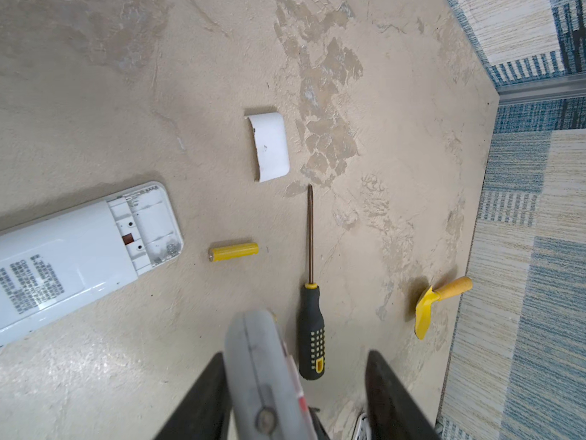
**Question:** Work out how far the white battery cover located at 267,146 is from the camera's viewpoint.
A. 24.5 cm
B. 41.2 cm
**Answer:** A.

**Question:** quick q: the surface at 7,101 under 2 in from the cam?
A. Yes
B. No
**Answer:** B.

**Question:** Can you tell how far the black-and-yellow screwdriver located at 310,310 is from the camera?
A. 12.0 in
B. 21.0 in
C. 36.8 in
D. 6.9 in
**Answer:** A.

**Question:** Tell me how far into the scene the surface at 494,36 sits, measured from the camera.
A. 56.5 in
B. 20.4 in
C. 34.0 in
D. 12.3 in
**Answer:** B.

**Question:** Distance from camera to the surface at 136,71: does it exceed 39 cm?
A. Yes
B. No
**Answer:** B.

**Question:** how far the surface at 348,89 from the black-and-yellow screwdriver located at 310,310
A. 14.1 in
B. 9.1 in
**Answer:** B.

